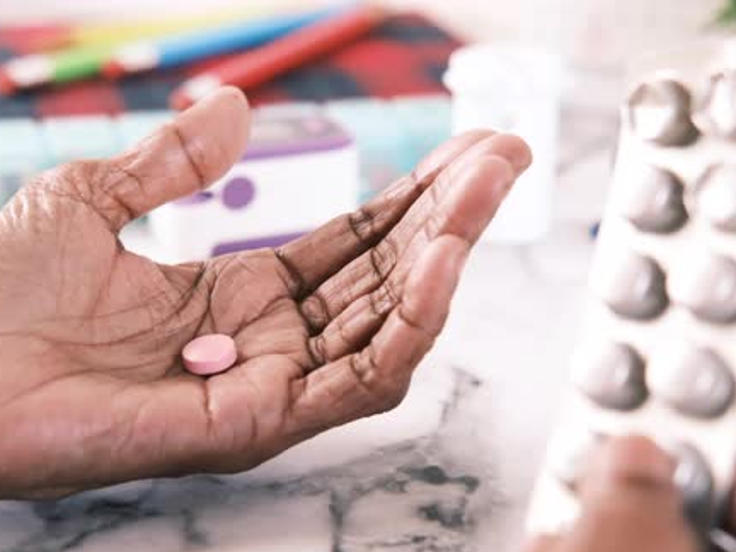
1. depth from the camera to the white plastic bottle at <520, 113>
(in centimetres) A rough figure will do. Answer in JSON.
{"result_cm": 69}
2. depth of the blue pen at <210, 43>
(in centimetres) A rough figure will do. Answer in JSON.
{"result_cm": 87}
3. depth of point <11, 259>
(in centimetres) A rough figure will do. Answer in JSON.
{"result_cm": 54}
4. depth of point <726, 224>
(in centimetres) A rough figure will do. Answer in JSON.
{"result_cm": 46}
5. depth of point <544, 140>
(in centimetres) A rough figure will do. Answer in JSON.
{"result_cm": 69}
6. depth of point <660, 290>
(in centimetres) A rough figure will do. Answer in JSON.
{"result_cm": 47}
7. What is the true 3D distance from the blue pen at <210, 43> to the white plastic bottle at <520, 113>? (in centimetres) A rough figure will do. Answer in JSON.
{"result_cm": 24}
